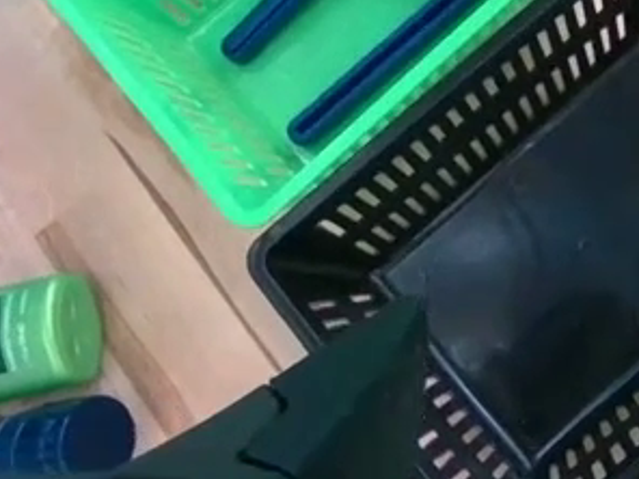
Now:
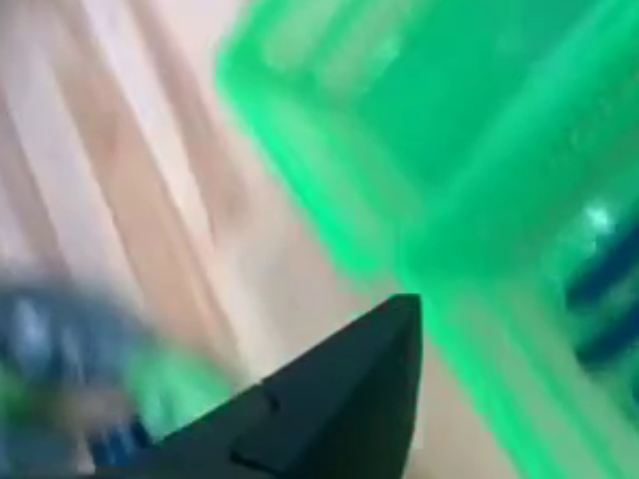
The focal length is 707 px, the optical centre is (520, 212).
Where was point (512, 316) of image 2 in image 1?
[166, 53]
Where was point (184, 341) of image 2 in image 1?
out of view
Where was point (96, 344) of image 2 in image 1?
out of view
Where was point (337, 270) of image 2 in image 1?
out of view
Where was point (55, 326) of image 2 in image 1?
out of view
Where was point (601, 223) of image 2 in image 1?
out of view
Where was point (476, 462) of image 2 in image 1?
[127, 225]
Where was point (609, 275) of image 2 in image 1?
[263, 28]
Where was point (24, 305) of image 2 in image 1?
out of view
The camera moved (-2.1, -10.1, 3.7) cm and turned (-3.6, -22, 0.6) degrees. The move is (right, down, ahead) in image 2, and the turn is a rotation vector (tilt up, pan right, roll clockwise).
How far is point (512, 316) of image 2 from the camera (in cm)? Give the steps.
Same point in image 1: (166, 53)
Lens distortion: small
Corrected for the turn = (166, 53) rotated by (3.6, 22, -0.6) degrees = (459, 26)
Shift in y = 26 - 316 = -290 px
Pixels from centre = 26 - 212 = -186 px
Depth = (focal length × move down - pixels from centre × move ahead) / shift = (707 × (-10.1) - (-186) × 3.7) / (-290) = (-7140.7 - (-688.2)) / (-290) = -6452.5 / (-290) = 22.2 cm
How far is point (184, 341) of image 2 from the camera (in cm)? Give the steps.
Same point in image 1: out of view, so can't triangulate
Estimated depth ≈ 33.0 cm
